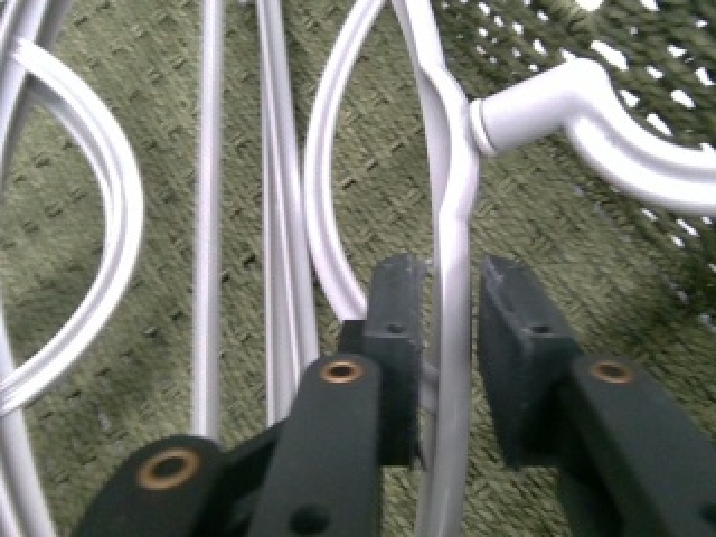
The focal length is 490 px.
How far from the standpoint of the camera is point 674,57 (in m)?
0.11

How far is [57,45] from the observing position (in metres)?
0.24

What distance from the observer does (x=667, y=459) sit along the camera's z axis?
52 mm

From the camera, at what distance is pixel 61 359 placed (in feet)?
0.48

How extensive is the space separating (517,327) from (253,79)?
18.9 centimetres

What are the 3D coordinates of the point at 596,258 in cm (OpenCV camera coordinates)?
(9.2, -0.4, 18.0)

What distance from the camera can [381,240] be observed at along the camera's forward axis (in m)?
0.20

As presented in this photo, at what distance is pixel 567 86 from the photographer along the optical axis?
0.09 meters

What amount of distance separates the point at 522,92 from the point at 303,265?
0.12 meters

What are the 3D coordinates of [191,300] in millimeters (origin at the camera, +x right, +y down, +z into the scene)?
(-66, 13, 200)

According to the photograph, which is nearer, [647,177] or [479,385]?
[647,177]

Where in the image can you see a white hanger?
(457, 224)

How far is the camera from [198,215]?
0.677ft

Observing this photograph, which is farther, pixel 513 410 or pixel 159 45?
pixel 159 45

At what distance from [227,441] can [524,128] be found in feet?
0.50

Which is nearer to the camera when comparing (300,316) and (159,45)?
(300,316)

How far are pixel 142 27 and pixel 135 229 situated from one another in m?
0.12

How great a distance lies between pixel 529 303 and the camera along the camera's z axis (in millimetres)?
83
